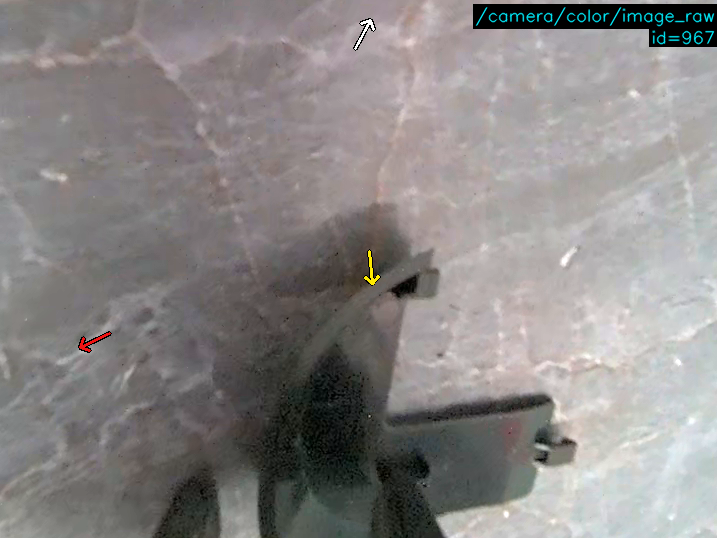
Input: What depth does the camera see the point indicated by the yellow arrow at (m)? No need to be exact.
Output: Around 0.09 metres.
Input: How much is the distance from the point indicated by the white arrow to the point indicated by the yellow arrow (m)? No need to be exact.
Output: Around 0.03 metres.
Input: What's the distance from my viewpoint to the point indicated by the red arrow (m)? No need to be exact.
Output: Around 0.08 metres.
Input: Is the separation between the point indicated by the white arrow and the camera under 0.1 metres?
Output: Yes.
